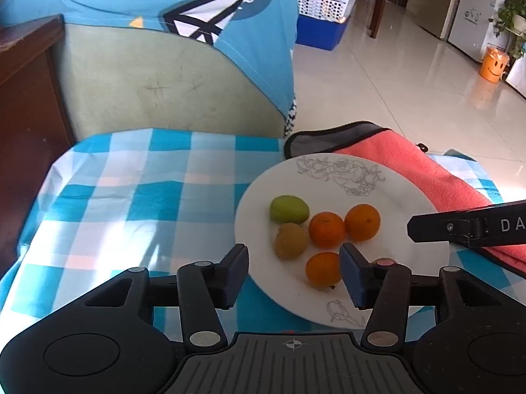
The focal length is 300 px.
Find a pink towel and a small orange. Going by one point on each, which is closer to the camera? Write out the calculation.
Pink towel: at (387, 148), depth ≈ 35.9 cm
Small orange: at (363, 218), depth ≈ 25.9 cm
Compare the depths: 25.9 < 35.9
Closer: small orange
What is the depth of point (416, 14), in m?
3.166
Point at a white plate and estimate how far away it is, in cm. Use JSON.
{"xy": [331, 181], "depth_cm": 33.0}
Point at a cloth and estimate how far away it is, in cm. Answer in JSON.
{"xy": [151, 198], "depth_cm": 29.4}
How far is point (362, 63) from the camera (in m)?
1.604
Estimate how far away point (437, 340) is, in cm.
5.6
